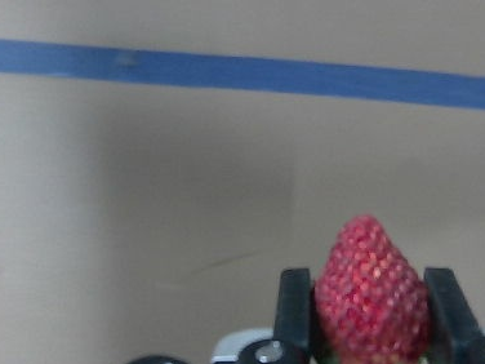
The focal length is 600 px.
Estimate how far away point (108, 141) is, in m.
0.17
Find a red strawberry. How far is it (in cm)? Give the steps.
Position in the image: (370, 294)
Endpoints: (315, 304), (426, 299)
Apparent span = √((426 − 315)² + (304 − 299)²) = 111 px
Actual span ≈ 2.7 cm
Depth = focal length × actual span ÷ apparent span = 600 × 2.7 ÷ 111 = 14.6 cm
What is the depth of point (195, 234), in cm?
18.0
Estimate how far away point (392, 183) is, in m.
0.18
